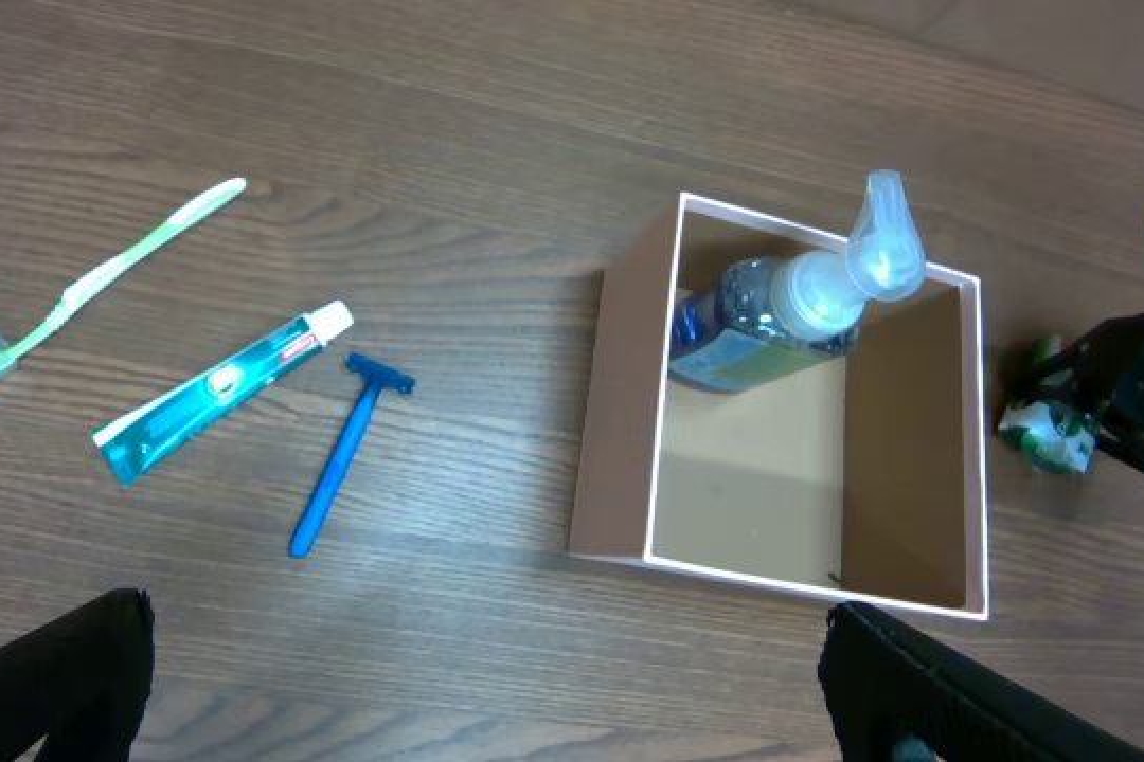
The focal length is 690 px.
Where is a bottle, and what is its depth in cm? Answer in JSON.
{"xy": [774, 320], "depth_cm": 34.0}
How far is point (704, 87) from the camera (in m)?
0.501
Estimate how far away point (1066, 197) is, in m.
0.556
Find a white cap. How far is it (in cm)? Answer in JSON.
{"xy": [331, 318], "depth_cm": 38.0}
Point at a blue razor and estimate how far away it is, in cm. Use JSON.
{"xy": [384, 377], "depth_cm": 38.8}
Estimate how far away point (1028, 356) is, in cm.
51.0
